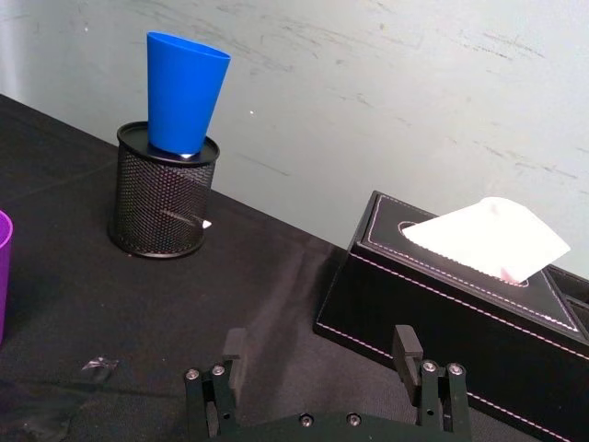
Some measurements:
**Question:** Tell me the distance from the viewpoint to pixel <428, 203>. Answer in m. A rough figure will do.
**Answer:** Approximately 0.65m.

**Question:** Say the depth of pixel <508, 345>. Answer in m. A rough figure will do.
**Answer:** Approximately 0.25m.

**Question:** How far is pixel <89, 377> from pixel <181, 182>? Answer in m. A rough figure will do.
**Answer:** Approximately 0.15m.

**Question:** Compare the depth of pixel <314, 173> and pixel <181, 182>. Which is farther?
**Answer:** Pixel <314, 173>.

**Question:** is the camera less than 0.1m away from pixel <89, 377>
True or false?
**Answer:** False.

